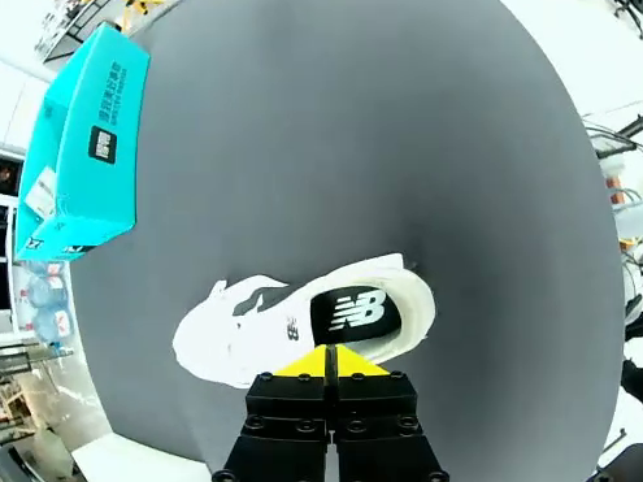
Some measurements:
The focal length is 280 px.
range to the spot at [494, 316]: 24.9cm
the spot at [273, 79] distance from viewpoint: 32.9cm
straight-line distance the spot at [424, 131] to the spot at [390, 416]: 29.2cm
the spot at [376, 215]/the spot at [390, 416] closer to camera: the spot at [390, 416]
